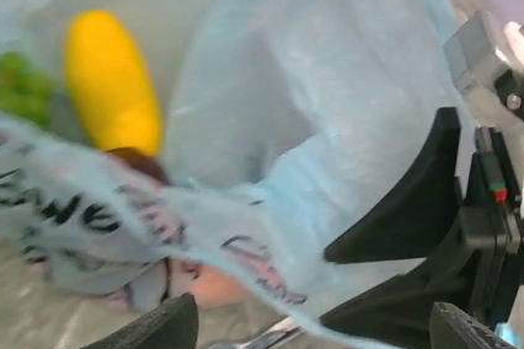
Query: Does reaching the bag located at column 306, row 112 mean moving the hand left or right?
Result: left
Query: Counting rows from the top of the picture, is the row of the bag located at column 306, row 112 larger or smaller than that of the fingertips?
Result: smaller
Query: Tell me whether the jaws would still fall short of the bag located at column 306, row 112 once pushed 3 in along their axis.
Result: yes
